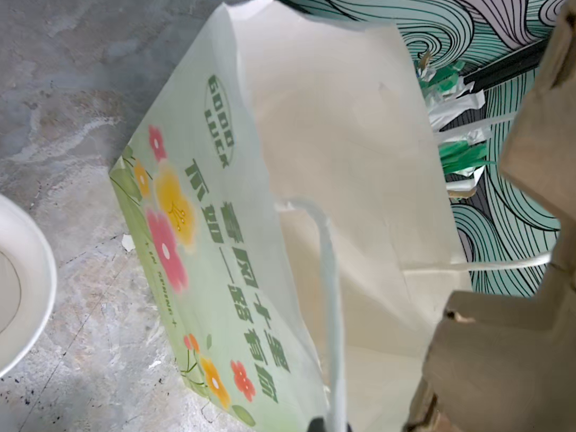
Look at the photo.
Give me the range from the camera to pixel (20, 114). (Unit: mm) Somewhere near 329 millimetres.
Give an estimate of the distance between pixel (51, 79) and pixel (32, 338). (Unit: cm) About 26.0 centimetres, straight-line.
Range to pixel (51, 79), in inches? About 13.6 inches from the camera.
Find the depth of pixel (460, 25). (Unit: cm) The depth is 59.7 centimetres.
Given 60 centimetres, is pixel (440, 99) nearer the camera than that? yes
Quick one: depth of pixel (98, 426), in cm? The camera is 32.1 centimetres from pixel (98, 426).
